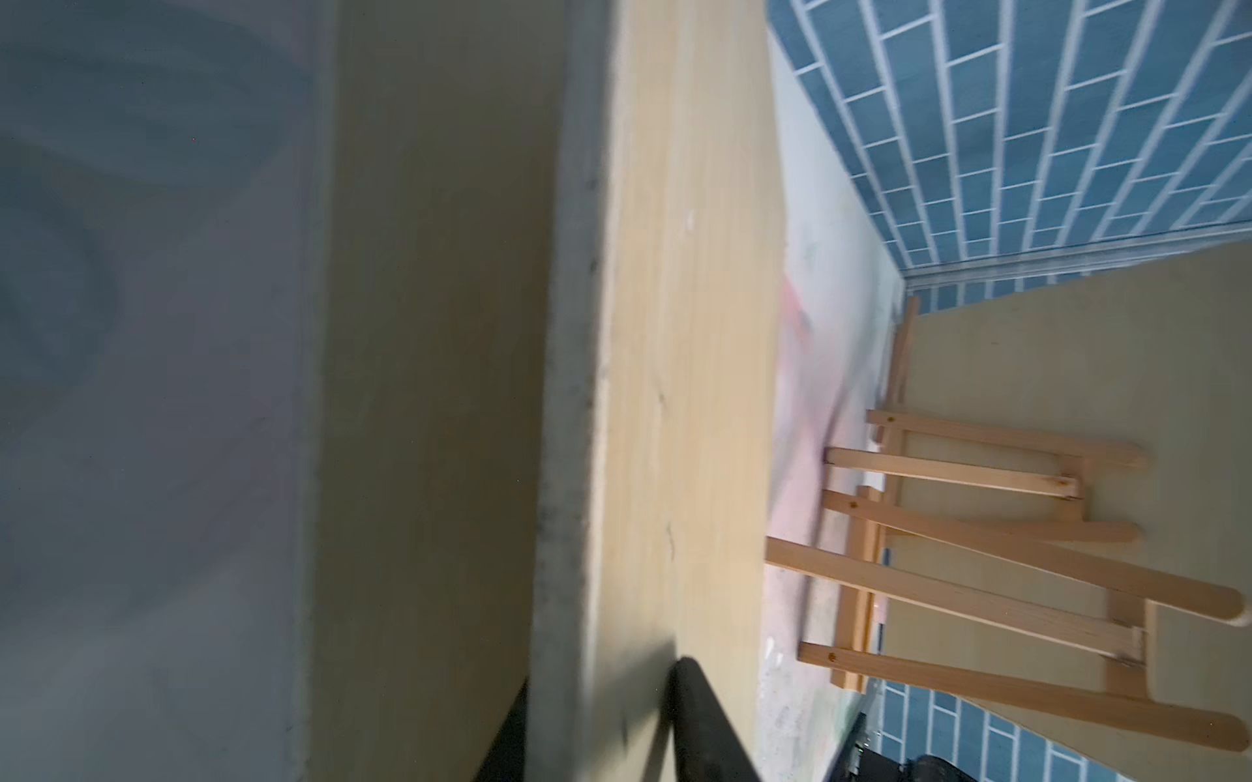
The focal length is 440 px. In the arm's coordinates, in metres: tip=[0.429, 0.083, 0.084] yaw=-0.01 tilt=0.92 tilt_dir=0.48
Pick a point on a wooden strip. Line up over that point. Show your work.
Wooden strip: pixel (928, 677)
Spot straight below the gripper: (444, 572)
Offset right in the picture: about 0.371 m
Offset up in the picture: about -0.176 m
Picture right, in the arm's axes = (cos(yaw), sin(yaw)) = (cos(-0.01), sin(-0.01)) = (1.000, -0.010)
Picture up, in the arm's axes = (-sin(yaw), cos(yaw)) = (0.010, 1.000)
Move = offset right * picture right + offset up * picture up = 0.371 * (1.000, -0.010) + (-0.176) * (0.010, 1.000) = (0.369, -0.180) m
Goal = tip + move = (0.429, 0.083) + (0.369, -0.180) = (0.798, -0.097) m
Distance to move = sqrt(0.369^2 + (-0.180)^2) = 0.411 m
Lined up before the move (within 0.02 m)? 0.411 >= 0.02, so no
